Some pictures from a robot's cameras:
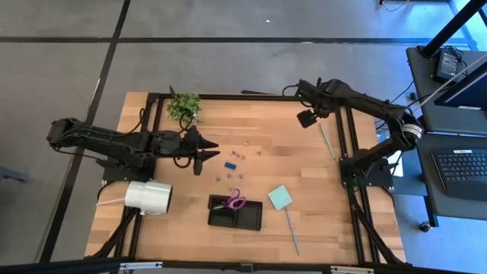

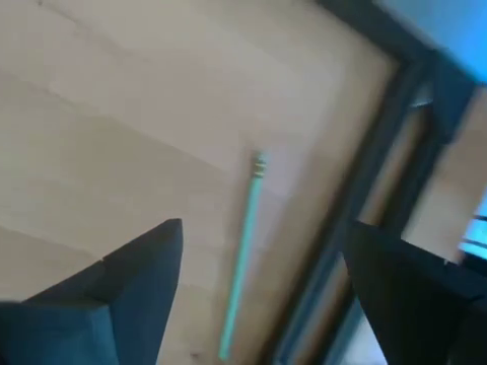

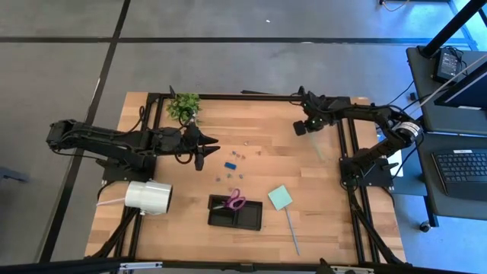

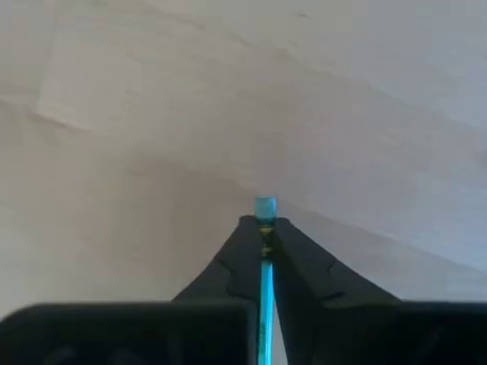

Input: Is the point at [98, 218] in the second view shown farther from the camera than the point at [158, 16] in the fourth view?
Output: Yep
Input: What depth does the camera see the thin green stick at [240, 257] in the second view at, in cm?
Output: 26.1 cm
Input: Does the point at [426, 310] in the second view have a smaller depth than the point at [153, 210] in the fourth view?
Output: Yep
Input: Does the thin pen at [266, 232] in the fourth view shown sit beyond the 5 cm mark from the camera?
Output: Yep
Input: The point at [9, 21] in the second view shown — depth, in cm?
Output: 19.6 cm
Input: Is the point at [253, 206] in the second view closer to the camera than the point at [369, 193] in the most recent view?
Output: Nope
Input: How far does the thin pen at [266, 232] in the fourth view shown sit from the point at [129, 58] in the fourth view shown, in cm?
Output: 7.5 cm
